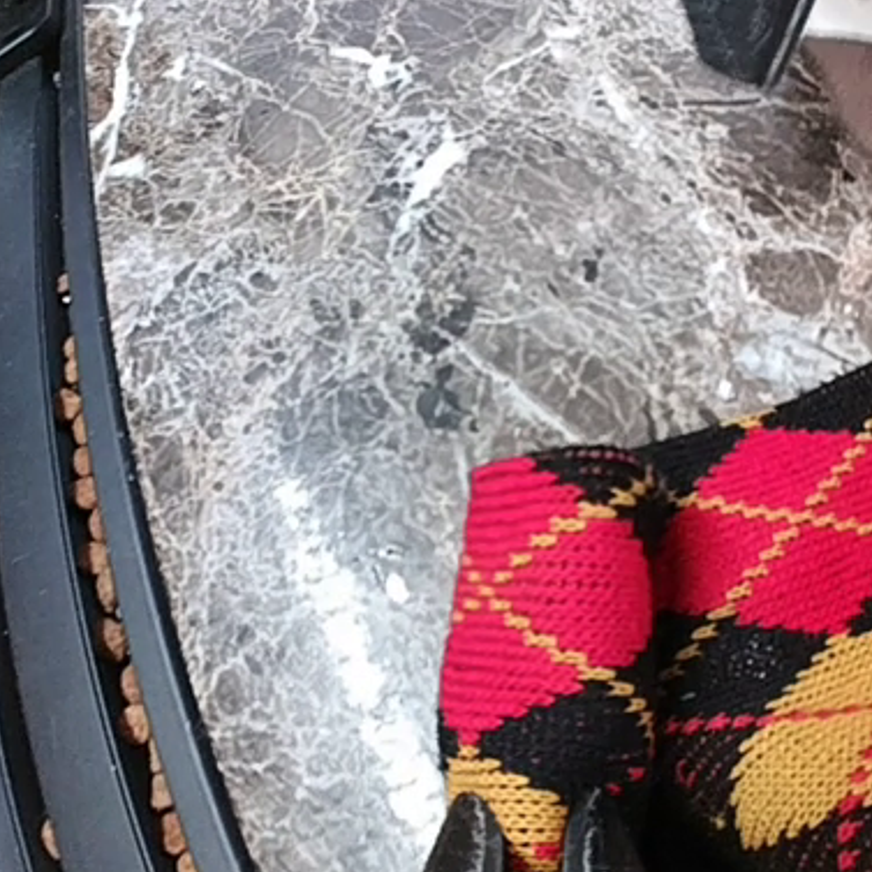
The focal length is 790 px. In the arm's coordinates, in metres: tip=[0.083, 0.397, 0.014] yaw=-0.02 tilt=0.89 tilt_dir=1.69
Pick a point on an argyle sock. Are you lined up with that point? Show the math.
Argyle sock: at (836, 616)
Where the gripper would land if it went straight down: (532, 829)
Error right in the image ~ 0.042 m
Error up in the image ~ 0.028 m
Image right, in the arm's axes = (cos(yaw), sin(yaw)) = (cos(-0.02), sin(-0.02)) = (1.000, -0.020)
Image up, in the arm's axes = (-sin(yaw), cos(yaw)) = (0.020, 1.000)
Move = error right * image right + error up * image up = 0.042 * (1.000, -0.020) + 0.028 * (0.020, 1.000) = (0.043, 0.027) m
Goal = tip + move = (0.083, 0.397) + (0.043, 0.027) = (0.126, 0.424) m
Length of the move = sqrt(0.043**2 + 0.027**2) = 0.051 m
Lined up (within 0.02 m)? 0.051 >= 0.02, so no
